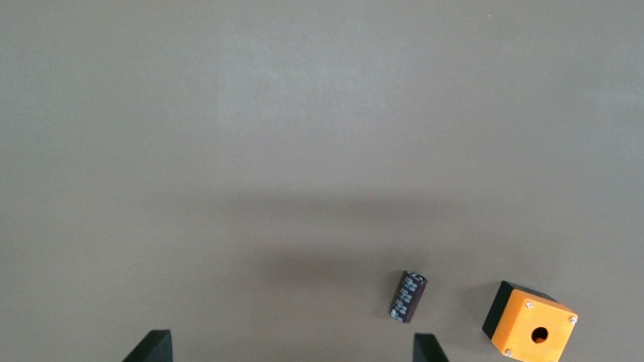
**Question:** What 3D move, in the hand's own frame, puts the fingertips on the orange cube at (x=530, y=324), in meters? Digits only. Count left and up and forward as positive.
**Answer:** (-0.266, -0.137, 0.317)

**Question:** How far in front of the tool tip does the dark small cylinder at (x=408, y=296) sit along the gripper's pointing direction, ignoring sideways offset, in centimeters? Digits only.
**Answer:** 35.0

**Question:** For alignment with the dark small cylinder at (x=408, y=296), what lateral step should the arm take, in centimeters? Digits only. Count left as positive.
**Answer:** -12.3

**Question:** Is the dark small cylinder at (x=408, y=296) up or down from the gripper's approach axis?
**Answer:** down

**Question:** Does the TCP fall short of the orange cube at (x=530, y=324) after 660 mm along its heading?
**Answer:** no

